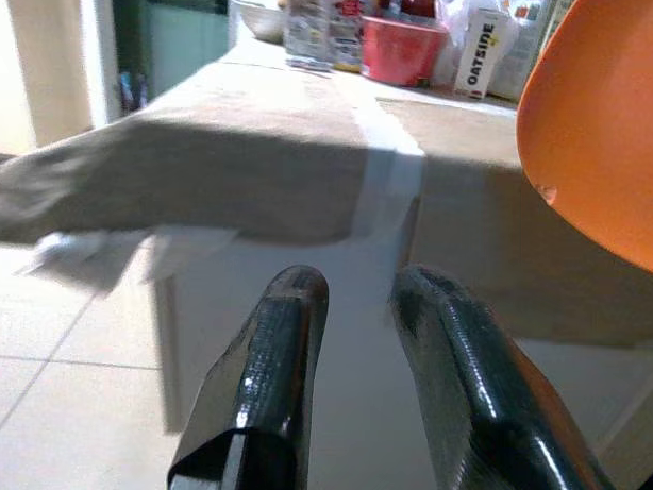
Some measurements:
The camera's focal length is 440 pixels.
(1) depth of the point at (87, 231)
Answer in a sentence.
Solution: The camera sees the point at (87, 231) at a depth of 13.7 inches.
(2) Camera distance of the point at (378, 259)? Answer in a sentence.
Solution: The picture puts the point at (378, 259) at a depth of 15.9 inches.
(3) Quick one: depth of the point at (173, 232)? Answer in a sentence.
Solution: The distance between the camera and the point at (173, 232) comes out to 14.3 inches.
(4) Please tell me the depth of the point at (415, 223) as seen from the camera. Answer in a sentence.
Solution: The point at (415, 223) lies at roughly 14.7 inches from the camera.
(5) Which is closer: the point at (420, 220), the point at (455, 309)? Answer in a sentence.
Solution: In the comparison between the point at (420, 220) and the point at (455, 309), the closer to the camera is the point at (455, 309).
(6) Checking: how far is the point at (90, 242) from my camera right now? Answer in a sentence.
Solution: From the lens, the point at (90, 242) is about 13.8 inches away.
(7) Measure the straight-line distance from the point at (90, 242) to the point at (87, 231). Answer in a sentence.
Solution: Between the point at (90, 242) and the point at (87, 231), the distance is 0.4 inches.
